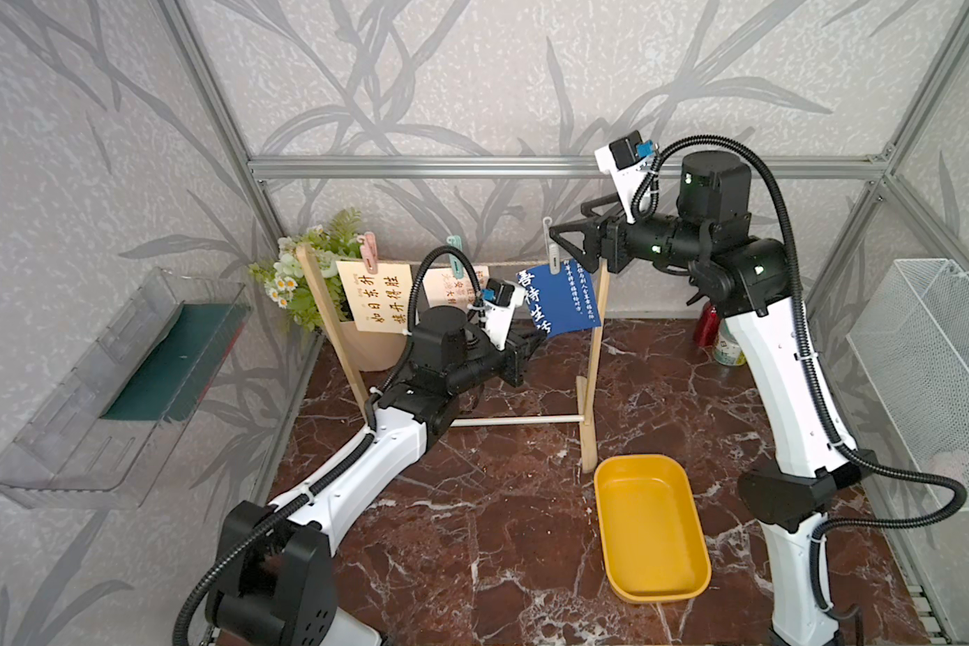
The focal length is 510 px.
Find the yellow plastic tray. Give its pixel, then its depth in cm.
(649, 493), 94.5 cm
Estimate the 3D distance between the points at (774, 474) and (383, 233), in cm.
88.2
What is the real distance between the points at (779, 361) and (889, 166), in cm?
69.6
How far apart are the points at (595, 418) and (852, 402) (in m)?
0.569
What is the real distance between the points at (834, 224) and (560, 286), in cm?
71.5
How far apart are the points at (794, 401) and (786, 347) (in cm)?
5.5
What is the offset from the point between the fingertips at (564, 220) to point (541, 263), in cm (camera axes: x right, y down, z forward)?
-3.0, 5.2, 2.5
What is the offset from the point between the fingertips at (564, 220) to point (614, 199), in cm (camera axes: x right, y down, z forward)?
6.4, -2.3, -1.3
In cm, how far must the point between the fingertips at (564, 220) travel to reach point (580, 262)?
8.1
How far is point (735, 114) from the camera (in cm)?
90.9
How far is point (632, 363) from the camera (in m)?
1.151
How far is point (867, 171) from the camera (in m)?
0.960
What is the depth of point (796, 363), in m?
0.510
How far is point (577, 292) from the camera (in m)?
0.745
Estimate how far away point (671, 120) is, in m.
0.919
